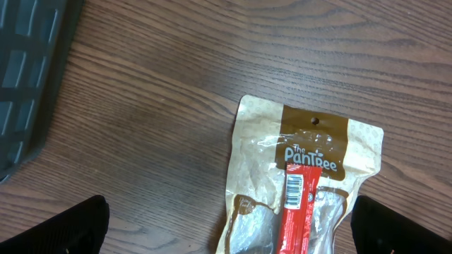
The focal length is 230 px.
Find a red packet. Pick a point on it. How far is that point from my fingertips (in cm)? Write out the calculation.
Where the fingertips would meet: pixel (224, 208), depth ≈ 9.5 cm
Red packet: pixel (301, 175), depth ≈ 21.3 cm
Ahead = object depth - fingertip depth = 21.3 - 9.5 = 11.8 cm
Right of the fingertips ≈ 7.1 cm
Down from the fingertips ≈ 1.1 cm
Straight-line distance = √(ahead² + right² + down²) = √(11.8² + 7.1² + 1.1²) = 13.8 cm
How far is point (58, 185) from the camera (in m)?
0.24
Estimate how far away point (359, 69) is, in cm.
23.2
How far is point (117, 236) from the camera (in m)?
0.25
